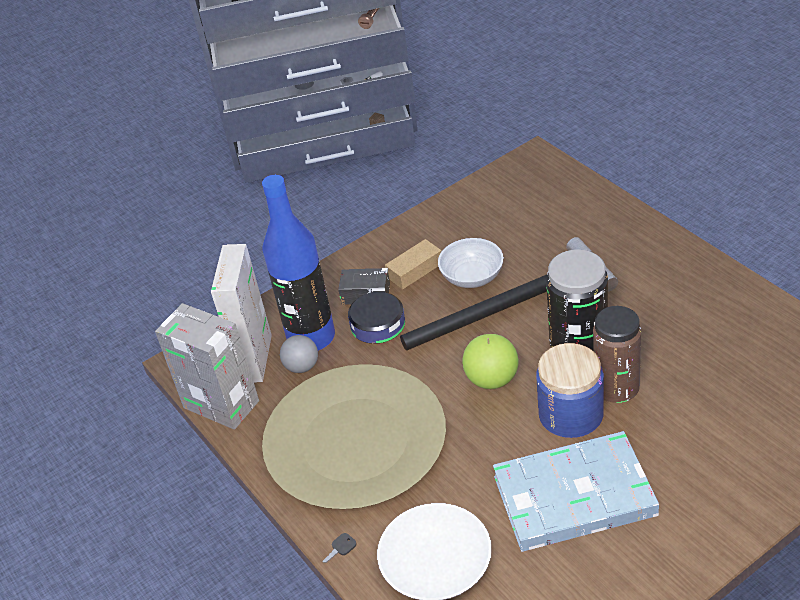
Compared with the jar @ (575,296), is point (249,504) closer to the camera?
(A) No (B) Yes
Answer:
(A) No
depth of the box @ (362,283)
(A) 7.3 metres (B) 3.7 metres (C) 14.5 metres (D) 1.9 metres
Answer:
(D) 1.9 metres
ok so the ball @ (298,354) and point (142,497), which one is further away from the camera in this shot
(A) point (142,497) (B) the ball @ (298,354)
Answer:
(A) point (142,497)
Between point (298,426) and point (185,464), which is nearer the lens?
(A) point (298,426) (B) point (185,464)
Answer:
(A) point (298,426)
how far away is point (249,504) from the jar @ (575,296)
(A) 1.1 metres (B) 0.7 metres
Answer:
(A) 1.1 metres
What distance is point (630,371) from the camera at?
(A) 0.8 metres (B) 1.6 metres
Answer:
(B) 1.6 metres
